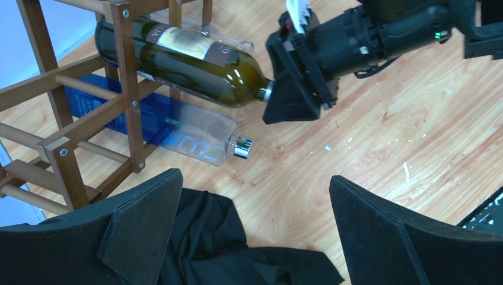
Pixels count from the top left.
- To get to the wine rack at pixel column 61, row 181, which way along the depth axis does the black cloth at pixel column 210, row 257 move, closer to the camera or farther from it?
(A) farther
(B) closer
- (B)
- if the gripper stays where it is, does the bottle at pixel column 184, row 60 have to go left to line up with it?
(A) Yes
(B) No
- (B)
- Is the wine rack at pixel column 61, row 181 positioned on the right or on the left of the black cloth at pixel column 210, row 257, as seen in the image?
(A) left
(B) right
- (A)
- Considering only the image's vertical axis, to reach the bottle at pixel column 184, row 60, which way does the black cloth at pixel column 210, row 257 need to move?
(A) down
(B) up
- (B)
